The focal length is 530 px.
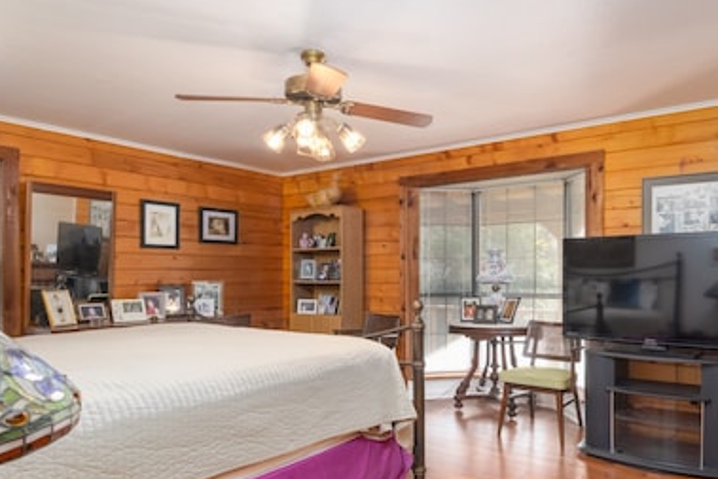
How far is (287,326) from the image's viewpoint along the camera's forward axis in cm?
575

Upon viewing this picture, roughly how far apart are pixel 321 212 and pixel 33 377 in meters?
4.70

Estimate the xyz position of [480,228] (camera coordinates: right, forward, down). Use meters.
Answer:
(1.39, 5.91, -0.12)

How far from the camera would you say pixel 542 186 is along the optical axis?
5455 millimetres

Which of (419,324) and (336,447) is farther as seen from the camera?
(419,324)

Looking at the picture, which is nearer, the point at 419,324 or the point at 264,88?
the point at 419,324

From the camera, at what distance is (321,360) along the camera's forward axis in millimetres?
2204

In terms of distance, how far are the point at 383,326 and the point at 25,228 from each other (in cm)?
262

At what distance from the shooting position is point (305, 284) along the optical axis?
5.60 m

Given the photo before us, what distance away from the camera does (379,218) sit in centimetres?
508

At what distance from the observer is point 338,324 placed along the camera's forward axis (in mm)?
5066

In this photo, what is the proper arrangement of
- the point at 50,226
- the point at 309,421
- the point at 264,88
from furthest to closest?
the point at 50,226 > the point at 264,88 > the point at 309,421

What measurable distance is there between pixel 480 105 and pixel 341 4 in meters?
1.48

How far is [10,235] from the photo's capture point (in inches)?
158

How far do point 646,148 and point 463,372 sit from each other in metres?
3.26

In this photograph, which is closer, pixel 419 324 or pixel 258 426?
pixel 258 426

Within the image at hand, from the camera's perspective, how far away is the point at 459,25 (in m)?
2.40

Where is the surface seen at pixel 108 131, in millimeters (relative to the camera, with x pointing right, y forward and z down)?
(-1846, 4411, -790)

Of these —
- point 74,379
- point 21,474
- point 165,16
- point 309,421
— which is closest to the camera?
point 21,474

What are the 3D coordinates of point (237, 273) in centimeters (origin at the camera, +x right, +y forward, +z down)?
(-114, 538, 35)

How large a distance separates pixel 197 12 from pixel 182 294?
9.73 ft

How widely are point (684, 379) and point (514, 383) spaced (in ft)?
3.66

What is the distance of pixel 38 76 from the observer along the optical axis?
129 inches
